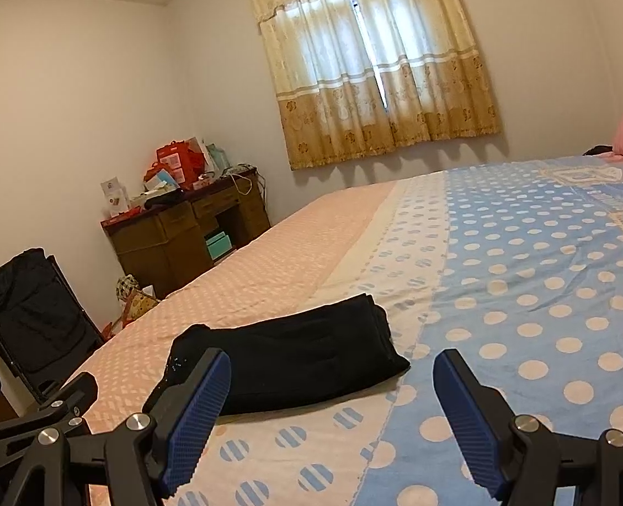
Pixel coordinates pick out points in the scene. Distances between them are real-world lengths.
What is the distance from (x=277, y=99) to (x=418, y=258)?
2.162 metres

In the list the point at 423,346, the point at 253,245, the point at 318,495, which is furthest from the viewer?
the point at 253,245

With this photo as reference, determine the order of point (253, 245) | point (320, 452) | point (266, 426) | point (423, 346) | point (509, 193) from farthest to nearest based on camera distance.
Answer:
point (253, 245)
point (509, 193)
point (423, 346)
point (266, 426)
point (320, 452)

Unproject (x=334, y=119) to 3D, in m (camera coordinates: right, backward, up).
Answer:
(0.152, -2.280, 0.948)

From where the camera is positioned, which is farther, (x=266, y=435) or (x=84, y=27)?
(x=84, y=27)

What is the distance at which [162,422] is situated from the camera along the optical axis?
0.077m

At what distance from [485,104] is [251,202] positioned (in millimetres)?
1840

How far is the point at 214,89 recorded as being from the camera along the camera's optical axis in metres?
2.562

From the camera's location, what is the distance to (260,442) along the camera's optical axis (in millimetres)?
293

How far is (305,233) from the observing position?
1010 mm

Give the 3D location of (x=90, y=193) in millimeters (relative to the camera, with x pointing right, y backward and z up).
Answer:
(-1462, -1873, 396)

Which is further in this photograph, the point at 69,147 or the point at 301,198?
the point at 301,198

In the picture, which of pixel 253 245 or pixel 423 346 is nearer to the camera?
pixel 423 346

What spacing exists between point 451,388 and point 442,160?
7.618 ft

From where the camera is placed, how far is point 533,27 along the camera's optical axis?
151.3cm

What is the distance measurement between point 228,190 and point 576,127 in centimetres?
249.3

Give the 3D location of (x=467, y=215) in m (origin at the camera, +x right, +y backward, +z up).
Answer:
(0.384, -0.777, 0.095)

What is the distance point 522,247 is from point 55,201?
2.279 meters

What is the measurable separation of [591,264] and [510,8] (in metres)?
2.189

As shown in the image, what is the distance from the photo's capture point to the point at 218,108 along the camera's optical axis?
8.576 ft

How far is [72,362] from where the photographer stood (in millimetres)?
1358

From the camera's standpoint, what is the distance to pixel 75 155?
1.772 metres

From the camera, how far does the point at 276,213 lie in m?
2.777
